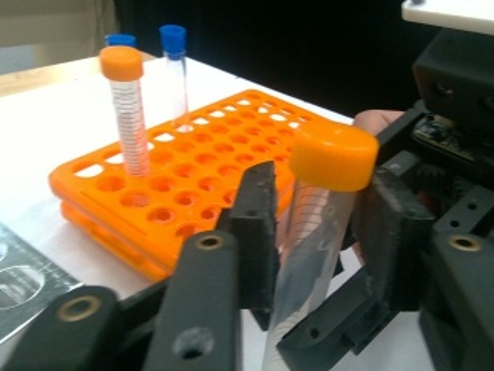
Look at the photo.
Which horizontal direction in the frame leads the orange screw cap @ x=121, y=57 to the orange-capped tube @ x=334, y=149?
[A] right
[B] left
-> [A] right
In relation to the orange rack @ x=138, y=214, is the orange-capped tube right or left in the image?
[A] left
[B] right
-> [B] right
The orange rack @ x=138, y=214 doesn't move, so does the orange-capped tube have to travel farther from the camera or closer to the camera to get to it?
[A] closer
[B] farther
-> [B] farther
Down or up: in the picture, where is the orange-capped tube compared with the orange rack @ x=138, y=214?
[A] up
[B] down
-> [A] up
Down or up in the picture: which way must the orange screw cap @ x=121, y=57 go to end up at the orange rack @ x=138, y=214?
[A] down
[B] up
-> [A] down
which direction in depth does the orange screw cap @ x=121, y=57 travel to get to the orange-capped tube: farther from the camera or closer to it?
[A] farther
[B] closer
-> [B] closer
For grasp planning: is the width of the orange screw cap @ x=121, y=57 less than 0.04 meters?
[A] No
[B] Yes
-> [B] Yes
